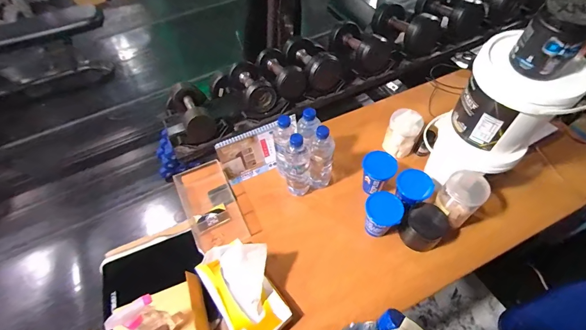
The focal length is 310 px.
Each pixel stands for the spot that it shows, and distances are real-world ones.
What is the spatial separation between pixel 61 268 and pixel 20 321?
1.016 ft

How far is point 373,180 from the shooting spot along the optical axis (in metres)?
0.829

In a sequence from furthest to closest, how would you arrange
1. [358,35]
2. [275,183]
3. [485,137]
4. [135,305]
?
[358,35] → [275,183] → [485,137] → [135,305]

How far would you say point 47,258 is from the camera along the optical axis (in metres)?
1.735

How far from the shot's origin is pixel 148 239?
36.51 inches

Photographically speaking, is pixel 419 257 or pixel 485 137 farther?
pixel 419 257

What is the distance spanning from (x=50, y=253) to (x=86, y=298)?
1.182 feet

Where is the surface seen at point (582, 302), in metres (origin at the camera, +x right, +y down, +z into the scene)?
(0.927, 0.438, 0.965)

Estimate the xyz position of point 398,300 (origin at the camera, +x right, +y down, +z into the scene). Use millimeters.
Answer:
(256, 326, 735)

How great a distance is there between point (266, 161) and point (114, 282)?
1.747ft

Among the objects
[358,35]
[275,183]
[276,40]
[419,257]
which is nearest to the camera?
[419,257]

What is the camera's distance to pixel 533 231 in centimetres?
82.4

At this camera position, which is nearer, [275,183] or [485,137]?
[485,137]

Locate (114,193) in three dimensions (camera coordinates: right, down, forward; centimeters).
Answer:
(-117.8, 18.7, 203.9)

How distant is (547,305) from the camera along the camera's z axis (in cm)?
98.2

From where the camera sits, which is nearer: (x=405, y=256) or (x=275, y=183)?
(x=405, y=256)

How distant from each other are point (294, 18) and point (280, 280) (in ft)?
4.259

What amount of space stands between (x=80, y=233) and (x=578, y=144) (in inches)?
92.97

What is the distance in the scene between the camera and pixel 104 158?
2.214 m

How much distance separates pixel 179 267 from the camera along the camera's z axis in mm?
837

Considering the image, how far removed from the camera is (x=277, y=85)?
3.272 ft

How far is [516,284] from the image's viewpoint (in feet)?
4.614

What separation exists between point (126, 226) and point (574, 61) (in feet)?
6.653
